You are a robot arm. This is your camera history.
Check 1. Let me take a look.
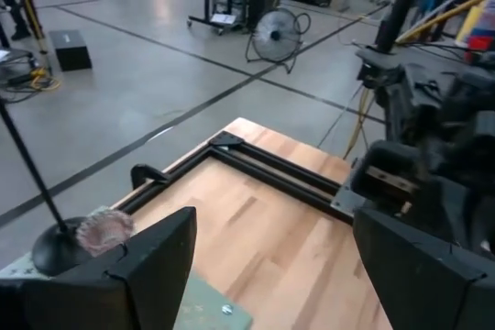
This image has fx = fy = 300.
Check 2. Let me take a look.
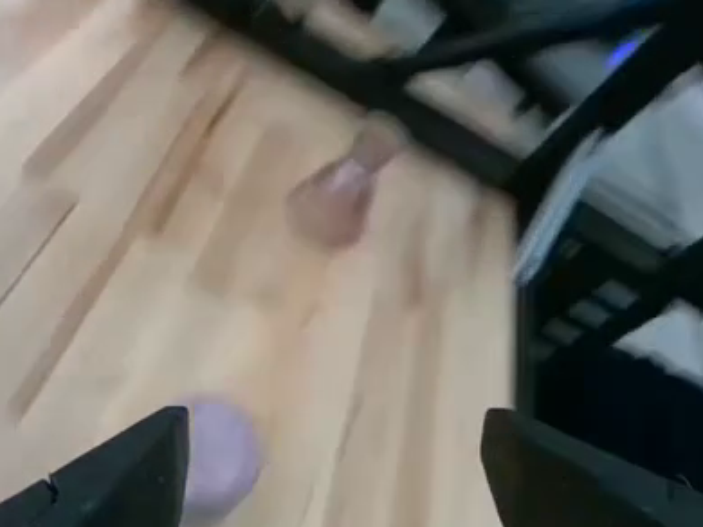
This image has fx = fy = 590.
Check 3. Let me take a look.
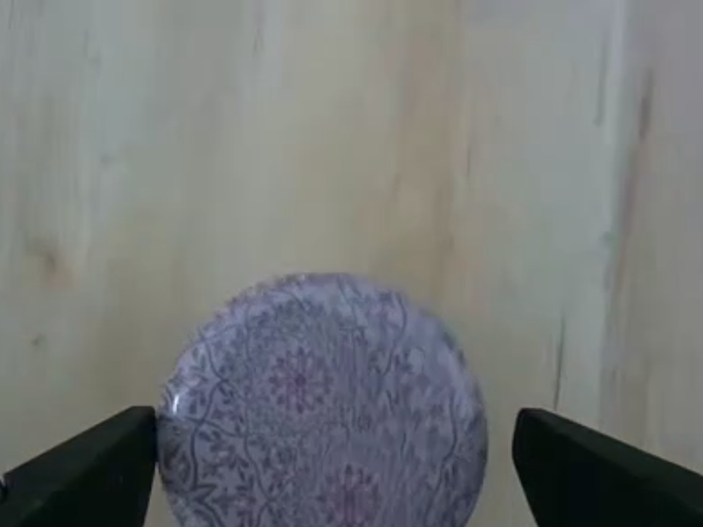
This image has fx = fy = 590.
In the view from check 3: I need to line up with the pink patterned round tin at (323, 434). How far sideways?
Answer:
Left: 0.003 m
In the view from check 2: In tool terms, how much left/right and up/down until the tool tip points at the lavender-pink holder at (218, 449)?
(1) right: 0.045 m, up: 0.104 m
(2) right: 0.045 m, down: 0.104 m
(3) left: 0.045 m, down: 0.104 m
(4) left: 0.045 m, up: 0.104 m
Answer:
3
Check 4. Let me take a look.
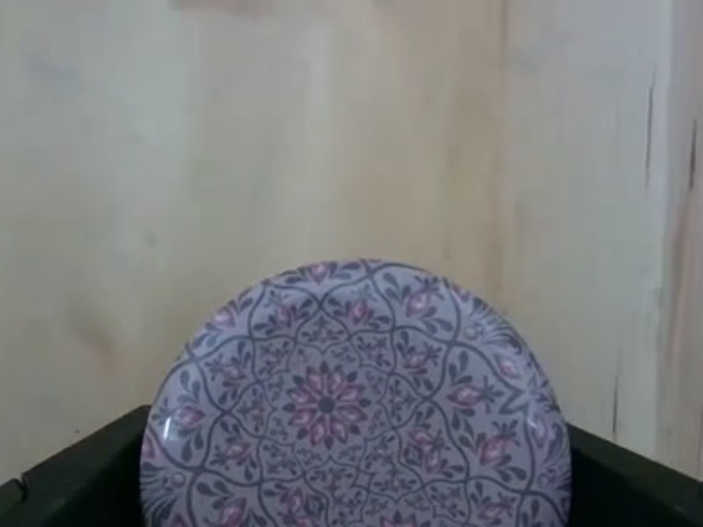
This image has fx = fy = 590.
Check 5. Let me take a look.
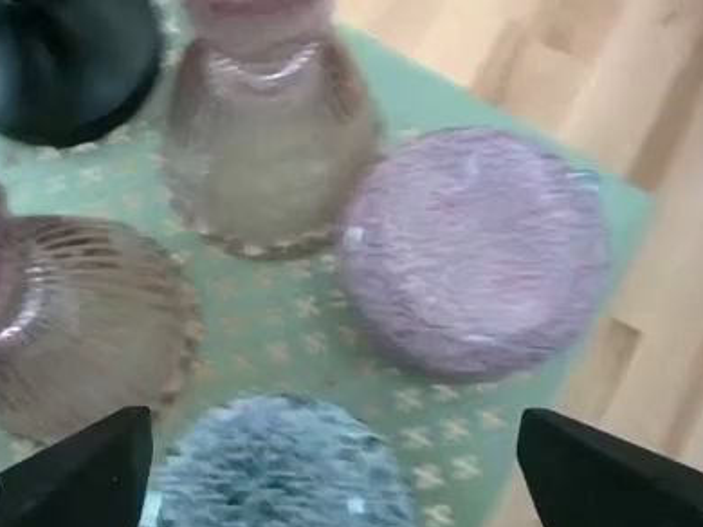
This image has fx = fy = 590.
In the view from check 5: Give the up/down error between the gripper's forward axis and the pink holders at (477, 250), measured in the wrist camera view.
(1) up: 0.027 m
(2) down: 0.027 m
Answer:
1
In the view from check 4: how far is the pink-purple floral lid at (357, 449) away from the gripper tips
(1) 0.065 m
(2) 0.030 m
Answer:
2
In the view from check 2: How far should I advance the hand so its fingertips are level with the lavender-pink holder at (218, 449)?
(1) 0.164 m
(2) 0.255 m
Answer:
1
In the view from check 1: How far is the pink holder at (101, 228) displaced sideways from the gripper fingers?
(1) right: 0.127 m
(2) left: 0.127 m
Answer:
2
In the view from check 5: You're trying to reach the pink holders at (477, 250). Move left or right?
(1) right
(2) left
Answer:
1
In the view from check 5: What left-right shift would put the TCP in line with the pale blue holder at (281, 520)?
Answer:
Left: 0.011 m
